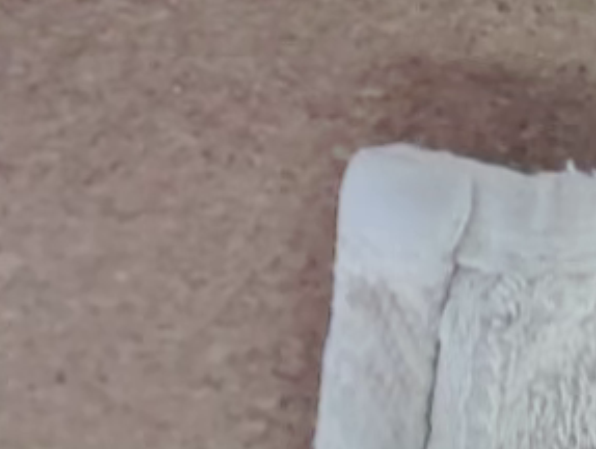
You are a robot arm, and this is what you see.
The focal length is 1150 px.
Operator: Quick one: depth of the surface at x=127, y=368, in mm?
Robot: 122 millimetres or so.
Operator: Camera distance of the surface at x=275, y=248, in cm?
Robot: Looks like 12.1 centimetres.
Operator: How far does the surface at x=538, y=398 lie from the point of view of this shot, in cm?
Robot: 12.6 centimetres or so.
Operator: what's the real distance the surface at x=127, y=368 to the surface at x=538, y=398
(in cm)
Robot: The distance is about 4.6 centimetres.
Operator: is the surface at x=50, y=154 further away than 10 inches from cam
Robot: no
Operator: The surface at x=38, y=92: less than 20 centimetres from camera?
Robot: yes
